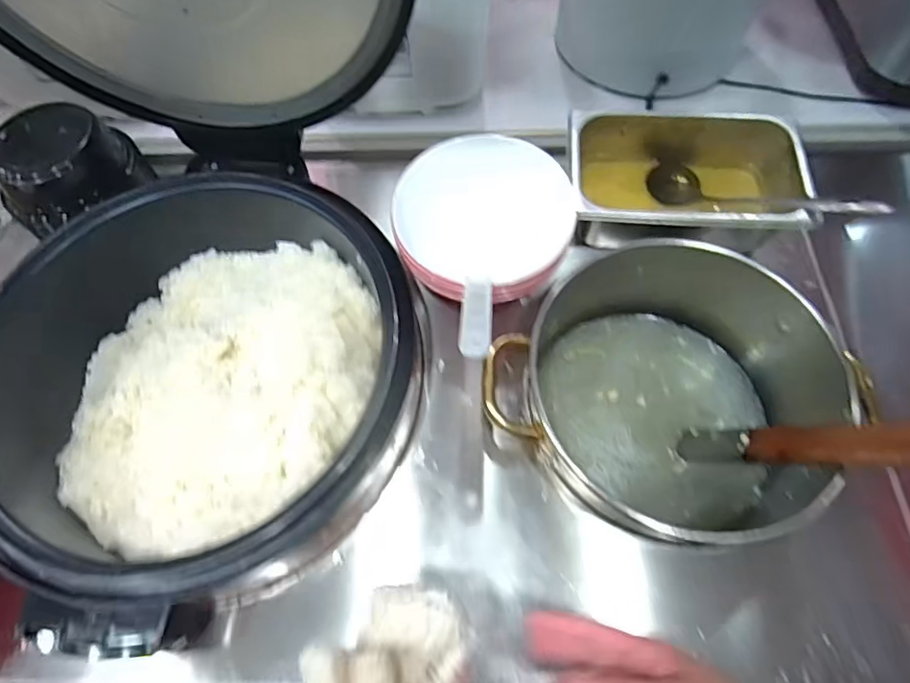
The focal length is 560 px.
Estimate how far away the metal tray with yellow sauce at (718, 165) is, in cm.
68.5
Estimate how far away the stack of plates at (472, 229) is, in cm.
64.2
